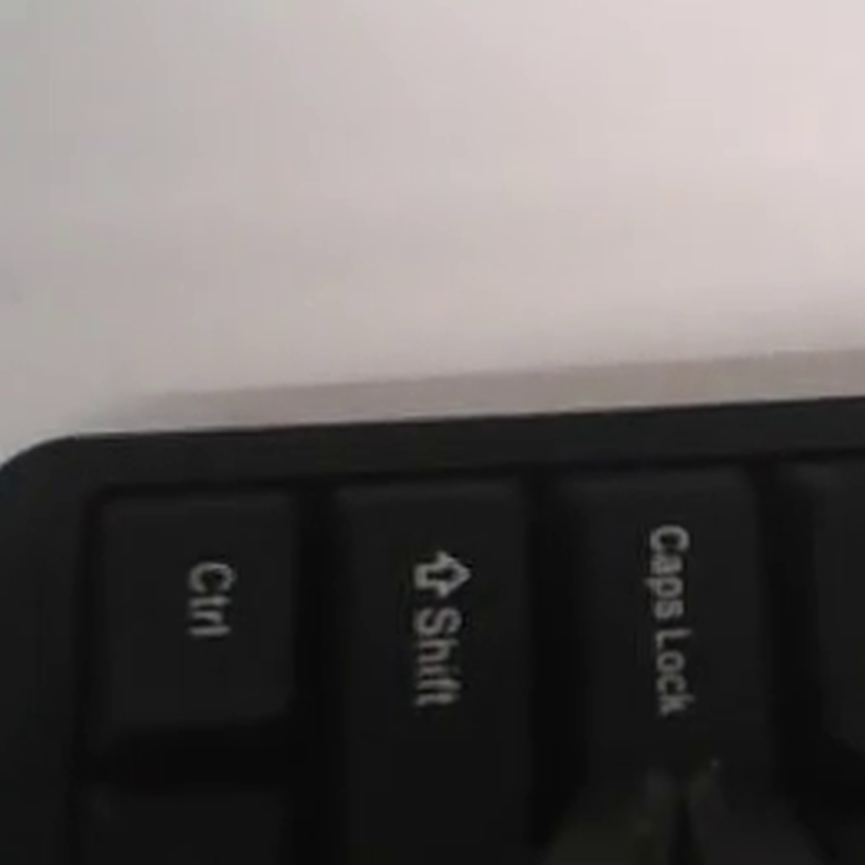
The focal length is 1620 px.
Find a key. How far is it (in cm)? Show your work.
Location: (193, 572)
Edge pixels: (194, 496), (194, 731)
Apparent size = 731 - 496 = 235 px
Real size ~ 1.9 cm
Distance from the camera = focal length * real size / apparent size = 1620 * 1.9 / 235 = 13.1 cm
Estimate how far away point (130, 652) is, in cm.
13.0
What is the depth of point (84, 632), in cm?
13.2
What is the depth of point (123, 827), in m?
0.127
